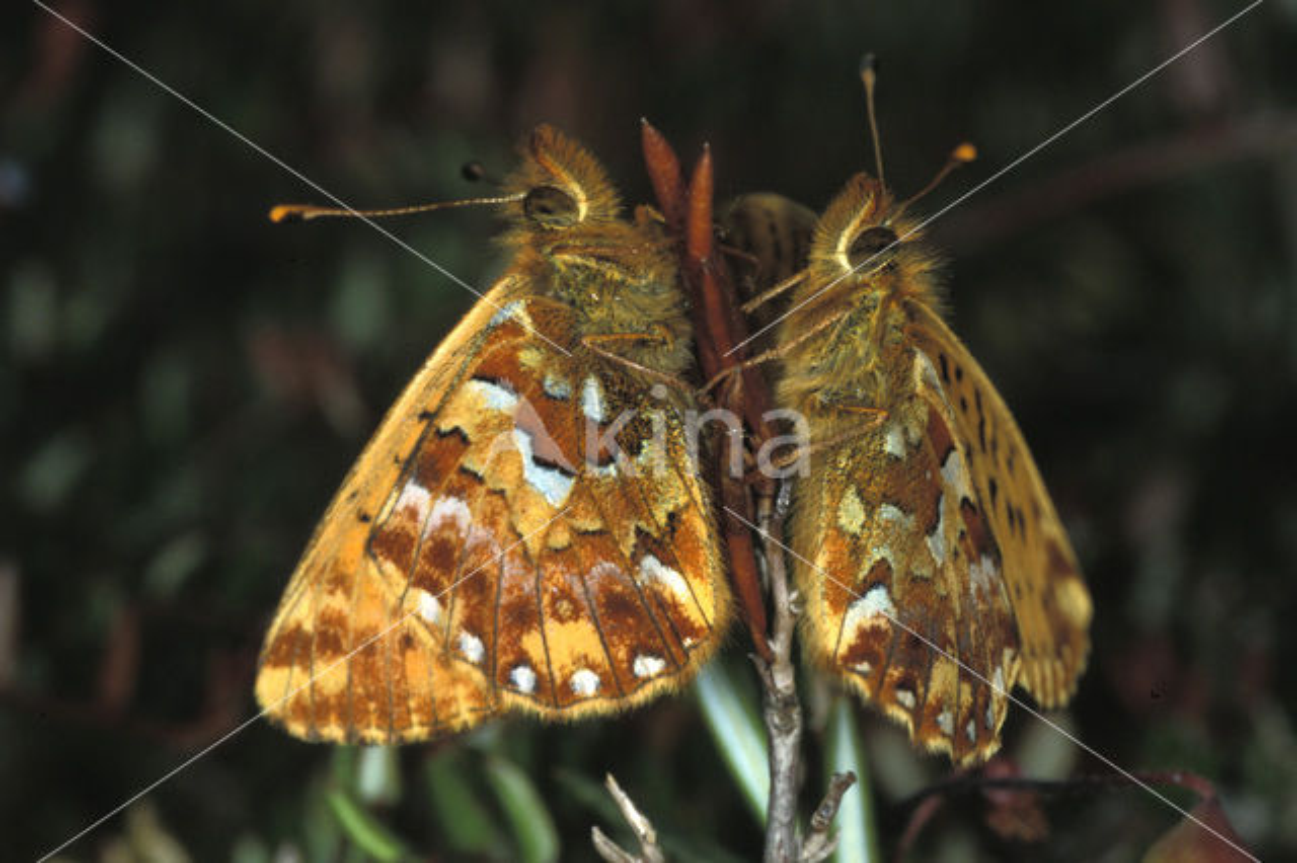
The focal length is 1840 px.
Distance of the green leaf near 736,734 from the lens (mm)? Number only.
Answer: 73
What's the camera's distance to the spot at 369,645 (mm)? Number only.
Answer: 78
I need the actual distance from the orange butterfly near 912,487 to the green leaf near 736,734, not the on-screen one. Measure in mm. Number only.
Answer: 13
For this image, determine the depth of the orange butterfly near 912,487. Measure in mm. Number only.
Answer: 76
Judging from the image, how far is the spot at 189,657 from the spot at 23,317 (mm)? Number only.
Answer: 23
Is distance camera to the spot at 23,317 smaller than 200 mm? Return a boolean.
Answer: true
